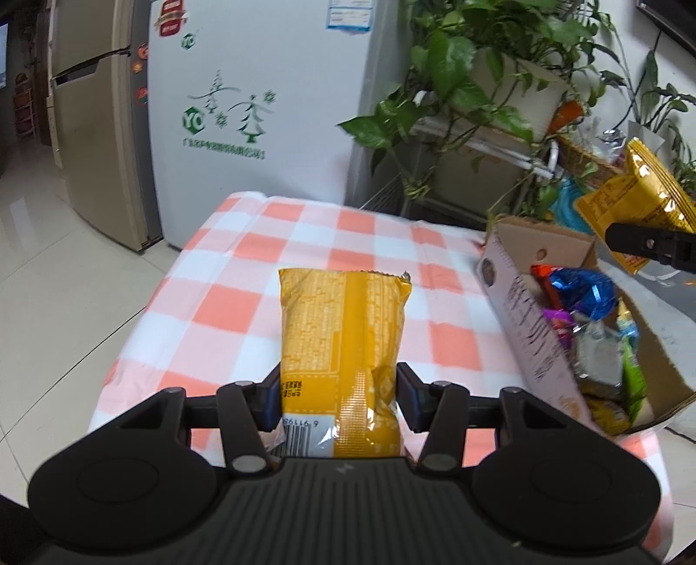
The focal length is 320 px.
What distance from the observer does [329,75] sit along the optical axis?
38.7cm

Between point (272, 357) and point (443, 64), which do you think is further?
point (443, 64)

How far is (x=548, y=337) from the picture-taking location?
24.5 cm

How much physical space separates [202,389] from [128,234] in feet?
2.457

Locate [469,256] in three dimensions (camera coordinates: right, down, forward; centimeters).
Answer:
(18.3, -5.2, 45.2)

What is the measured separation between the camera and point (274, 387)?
0.112 m

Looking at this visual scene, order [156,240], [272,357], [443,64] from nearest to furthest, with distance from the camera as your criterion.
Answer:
[272,357] → [443,64] → [156,240]

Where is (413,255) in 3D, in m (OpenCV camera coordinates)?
(0.091, -0.049, 0.423)

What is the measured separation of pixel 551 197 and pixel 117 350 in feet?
2.747

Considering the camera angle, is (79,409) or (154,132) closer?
(79,409)

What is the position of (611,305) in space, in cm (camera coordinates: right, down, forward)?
(30.4, 1.6, 27.6)

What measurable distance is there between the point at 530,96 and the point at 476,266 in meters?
0.274

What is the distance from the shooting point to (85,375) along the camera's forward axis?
484mm

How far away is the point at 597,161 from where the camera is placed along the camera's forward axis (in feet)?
1.379

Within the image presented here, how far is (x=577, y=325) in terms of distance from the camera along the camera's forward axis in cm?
25.0

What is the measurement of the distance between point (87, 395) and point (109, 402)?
414mm

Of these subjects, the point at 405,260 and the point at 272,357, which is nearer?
the point at 272,357

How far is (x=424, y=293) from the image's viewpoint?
359mm

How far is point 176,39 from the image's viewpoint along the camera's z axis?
0.423 metres

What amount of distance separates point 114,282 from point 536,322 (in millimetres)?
884

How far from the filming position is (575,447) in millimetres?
55

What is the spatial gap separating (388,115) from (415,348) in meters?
0.360

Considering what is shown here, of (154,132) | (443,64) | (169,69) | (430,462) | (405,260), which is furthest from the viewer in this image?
(154,132)
